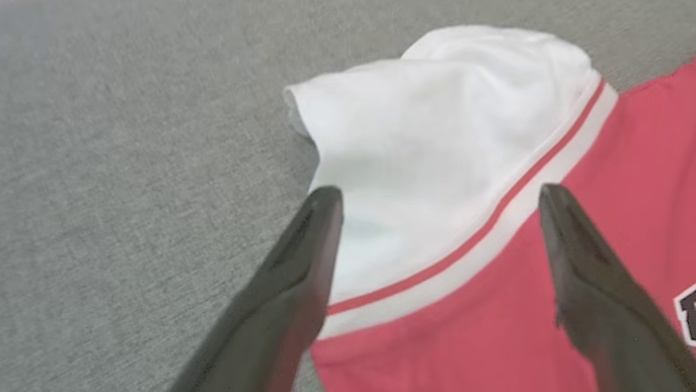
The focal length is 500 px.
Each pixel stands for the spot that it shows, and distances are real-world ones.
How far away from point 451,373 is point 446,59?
0.420 feet

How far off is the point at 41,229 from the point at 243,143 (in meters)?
0.073

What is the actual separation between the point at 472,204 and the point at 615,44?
0.135 metres

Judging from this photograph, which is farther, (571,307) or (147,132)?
(147,132)

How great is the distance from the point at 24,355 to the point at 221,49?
131 millimetres

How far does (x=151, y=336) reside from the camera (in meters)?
0.176

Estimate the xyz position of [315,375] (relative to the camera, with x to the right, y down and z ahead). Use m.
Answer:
(-0.010, 0.060, 0.176)

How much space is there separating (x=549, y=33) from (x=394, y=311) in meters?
0.166

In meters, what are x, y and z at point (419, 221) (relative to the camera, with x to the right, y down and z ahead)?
(0.028, 0.010, 0.189)

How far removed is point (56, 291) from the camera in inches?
7.09

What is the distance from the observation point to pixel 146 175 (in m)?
0.196

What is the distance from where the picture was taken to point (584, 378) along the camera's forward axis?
0.174 metres

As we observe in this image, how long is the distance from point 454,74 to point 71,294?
0.160m

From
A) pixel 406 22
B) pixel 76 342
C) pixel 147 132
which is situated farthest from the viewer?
pixel 406 22

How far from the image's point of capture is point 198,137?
0.204 meters

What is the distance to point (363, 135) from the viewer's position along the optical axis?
0.187 m

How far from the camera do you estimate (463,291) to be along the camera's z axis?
18.2 centimetres

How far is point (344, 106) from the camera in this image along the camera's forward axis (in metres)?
0.189

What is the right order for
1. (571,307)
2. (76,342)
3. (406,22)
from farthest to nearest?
(406,22) > (76,342) > (571,307)

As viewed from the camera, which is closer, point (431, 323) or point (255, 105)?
point (431, 323)

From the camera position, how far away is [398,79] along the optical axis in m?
0.198

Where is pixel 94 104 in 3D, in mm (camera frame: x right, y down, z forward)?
(-97, -36, 207)

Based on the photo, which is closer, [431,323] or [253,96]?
[431,323]
